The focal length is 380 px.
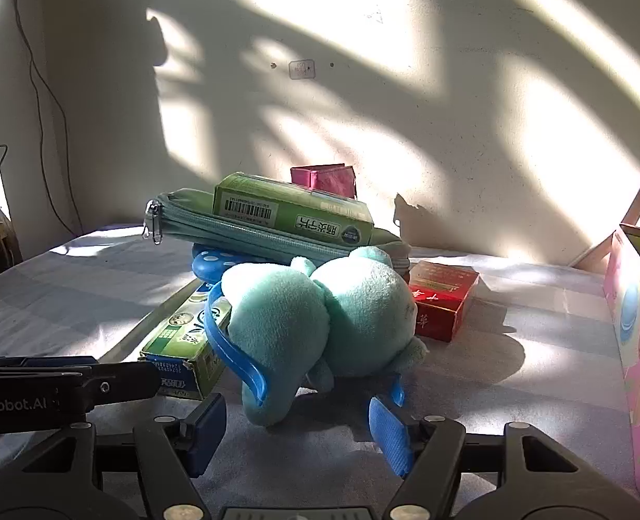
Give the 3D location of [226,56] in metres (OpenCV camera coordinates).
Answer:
(-0.121, -0.280, 0.462)

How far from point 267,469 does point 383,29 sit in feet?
1.418

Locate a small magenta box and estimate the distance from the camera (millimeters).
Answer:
[325, 179], 391 millimeters

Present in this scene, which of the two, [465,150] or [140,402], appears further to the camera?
[465,150]

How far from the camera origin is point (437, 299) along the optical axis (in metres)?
0.264

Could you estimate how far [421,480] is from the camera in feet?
0.209

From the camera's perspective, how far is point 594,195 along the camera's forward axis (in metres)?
0.349

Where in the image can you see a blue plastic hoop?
(234, 354)

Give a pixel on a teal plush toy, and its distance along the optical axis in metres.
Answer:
(322, 317), 0.190 metres

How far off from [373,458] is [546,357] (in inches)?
5.86

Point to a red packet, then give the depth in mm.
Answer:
(442, 301), 261 mm

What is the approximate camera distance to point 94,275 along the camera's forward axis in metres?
0.416

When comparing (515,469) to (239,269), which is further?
(239,269)

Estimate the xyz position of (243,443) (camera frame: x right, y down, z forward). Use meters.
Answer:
(-0.038, 0.093, 0.179)

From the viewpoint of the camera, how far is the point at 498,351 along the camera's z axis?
0.790 feet

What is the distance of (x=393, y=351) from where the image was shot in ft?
0.647

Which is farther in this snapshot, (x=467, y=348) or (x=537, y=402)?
(x=467, y=348)

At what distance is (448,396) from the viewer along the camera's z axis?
0.669 ft

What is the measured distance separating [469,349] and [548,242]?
0.775ft

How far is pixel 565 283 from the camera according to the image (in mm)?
346

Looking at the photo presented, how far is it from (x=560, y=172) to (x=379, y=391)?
12.79 inches
